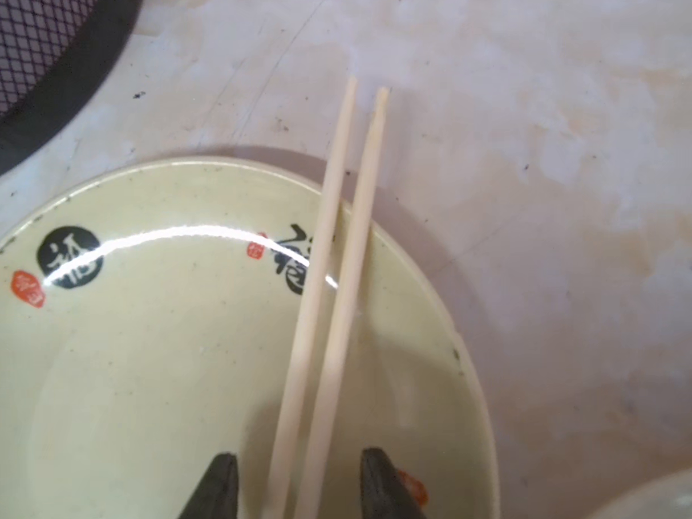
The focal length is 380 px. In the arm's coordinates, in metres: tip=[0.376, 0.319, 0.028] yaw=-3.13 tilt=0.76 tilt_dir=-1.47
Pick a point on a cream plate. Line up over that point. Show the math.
Cream plate: pixel (102, 364)
Going straight down, the gripper lands at: (298, 480)
Offset right in the image ≈ -0.062 m
Offset up in the image ≈ 0.028 m
Image right, in the arm's axes = (cos(yaw), sin(yaw)) = (cos(-3.13), sin(-3.13)) = (-1.000, -0.012)
Image up, in the arm's axes = (-sin(yaw), cos(yaw)) = (0.012, -1.000)
Move = offset right × image right + offset up × image up = -0.062 × (-1.000, -0.012) + 0.028 × (0.012, -1.000) = (0.062, -0.027) m
New position = tip + move = (0.376, 0.319) + (0.062, -0.027) = (0.438, 0.292) m
Length of the move = √(0.062² + (-0.027)²) = 0.068 m
Lined up already (within 0.02 m)? 0.068 ≥ 0.02, so no
